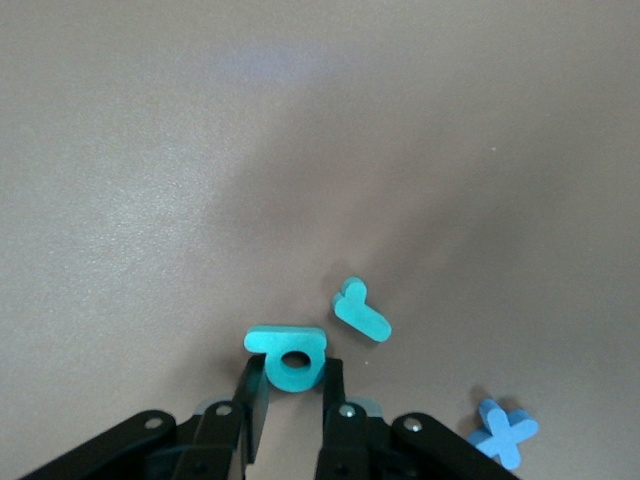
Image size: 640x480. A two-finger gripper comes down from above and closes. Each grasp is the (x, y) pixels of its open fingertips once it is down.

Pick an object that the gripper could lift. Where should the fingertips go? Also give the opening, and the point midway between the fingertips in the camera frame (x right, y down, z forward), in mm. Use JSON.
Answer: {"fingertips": [[319, 336], [396, 286]], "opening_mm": 37, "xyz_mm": [14, 28, 156]}

